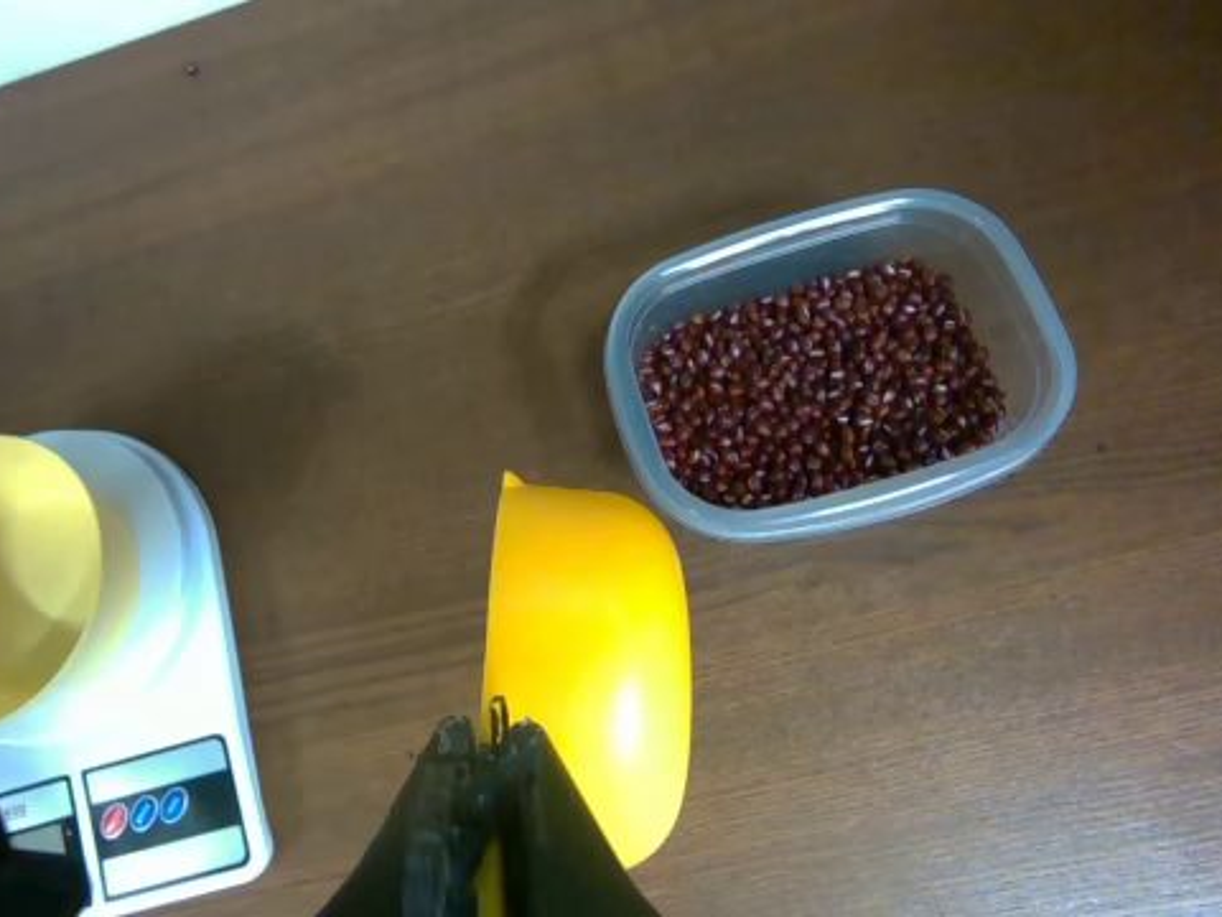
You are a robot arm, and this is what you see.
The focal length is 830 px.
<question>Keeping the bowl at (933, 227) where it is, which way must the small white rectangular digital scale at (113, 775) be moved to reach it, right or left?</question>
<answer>right</answer>
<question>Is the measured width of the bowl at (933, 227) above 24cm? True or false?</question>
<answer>false</answer>
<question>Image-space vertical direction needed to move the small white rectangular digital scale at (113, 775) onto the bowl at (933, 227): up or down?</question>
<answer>up</answer>
